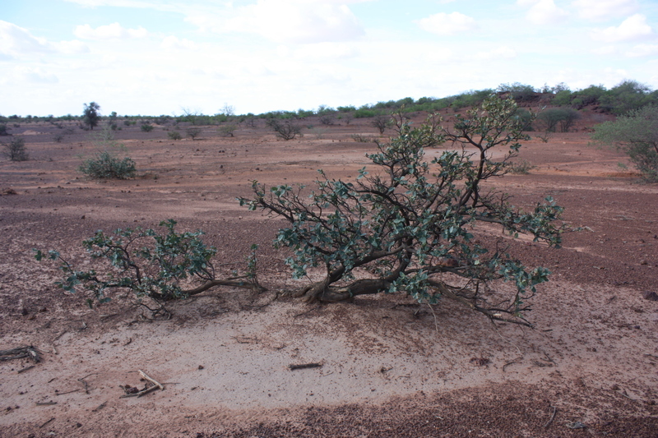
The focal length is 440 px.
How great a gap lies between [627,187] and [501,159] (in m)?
5.59

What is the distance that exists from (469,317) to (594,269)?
2351 millimetres

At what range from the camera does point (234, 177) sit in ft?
44.5

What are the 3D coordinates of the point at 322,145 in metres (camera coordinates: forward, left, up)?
(22.05, 0.31, 3.68)

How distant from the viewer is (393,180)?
370 centimetres

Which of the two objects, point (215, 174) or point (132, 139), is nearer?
point (215, 174)

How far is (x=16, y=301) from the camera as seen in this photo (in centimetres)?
440

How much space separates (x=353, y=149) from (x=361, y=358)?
1755cm

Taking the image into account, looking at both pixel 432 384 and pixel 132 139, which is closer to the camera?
pixel 432 384

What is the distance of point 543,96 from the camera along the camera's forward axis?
43781mm

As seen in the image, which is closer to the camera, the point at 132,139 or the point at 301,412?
the point at 301,412

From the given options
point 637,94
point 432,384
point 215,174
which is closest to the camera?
point 432,384

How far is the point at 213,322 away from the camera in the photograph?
413 cm

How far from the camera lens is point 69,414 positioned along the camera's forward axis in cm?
285

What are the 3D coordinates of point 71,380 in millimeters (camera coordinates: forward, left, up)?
(3213, 1862, -1174)

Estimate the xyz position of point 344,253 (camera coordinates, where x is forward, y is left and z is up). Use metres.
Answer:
(3.73, -0.13, -0.29)

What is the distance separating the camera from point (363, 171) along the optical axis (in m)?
3.32

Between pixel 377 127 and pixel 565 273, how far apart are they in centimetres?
2711

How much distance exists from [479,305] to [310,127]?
3019cm

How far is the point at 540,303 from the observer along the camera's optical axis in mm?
4656

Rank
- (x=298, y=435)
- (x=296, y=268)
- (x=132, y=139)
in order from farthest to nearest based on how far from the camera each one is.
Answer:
(x=132, y=139), (x=296, y=268), (x=298, y=435)

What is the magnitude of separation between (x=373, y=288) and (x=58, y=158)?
2007cm

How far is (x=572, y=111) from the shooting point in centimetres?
3375
